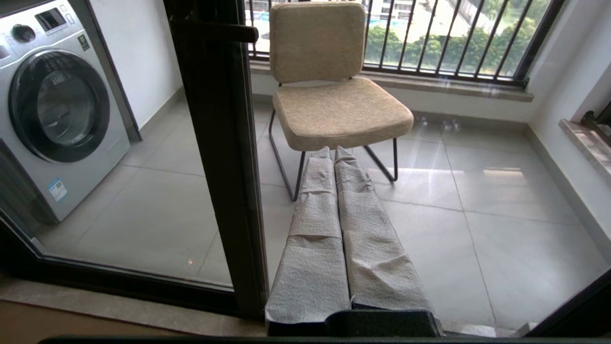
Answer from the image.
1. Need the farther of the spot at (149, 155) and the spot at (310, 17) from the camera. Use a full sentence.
Of the pair the spot at (149, 155) and the spot at (310, 17), the one farther out is the spot at (149, 155).
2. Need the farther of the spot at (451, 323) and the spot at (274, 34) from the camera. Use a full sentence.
Of the pair the spot at (451, 323) and the spot at (274, 34), the one farther out is the spot at (274, 34).
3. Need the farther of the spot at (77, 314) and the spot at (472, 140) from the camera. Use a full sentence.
Of the pair the spot at (77, 314) and the spot at (472, 140), the one farther out is the spot at (472, 140).
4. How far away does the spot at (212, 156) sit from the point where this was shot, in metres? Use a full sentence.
The depth at the spot at (212, 156) is 0.57 m.
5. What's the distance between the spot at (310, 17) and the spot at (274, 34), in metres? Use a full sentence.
The estimated distance from the spot at (274, 34) to the spot at (310, 17) is 0.20 m.
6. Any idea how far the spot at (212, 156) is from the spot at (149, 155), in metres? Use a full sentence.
The distance separating the spot at (212, 156) and the spot at (149, 155) is roughly 1.45 m.
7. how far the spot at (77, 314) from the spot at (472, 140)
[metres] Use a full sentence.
The distance of the spot at (77, 314) from the spot at (472, 140) is about 2.22 m.
